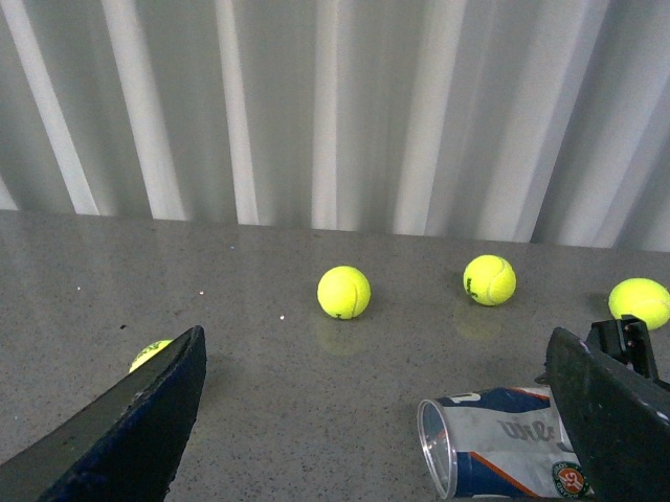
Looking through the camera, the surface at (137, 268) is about 62.1 centimetres away.
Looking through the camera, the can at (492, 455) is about 29.7 centimetres away.
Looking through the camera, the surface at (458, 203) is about 72.4 centimetres away.
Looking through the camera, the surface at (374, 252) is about 69.0 centimetres away.
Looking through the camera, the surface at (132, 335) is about 49.8 centimetres away.
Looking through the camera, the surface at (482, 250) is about 71.5 centimetres away.
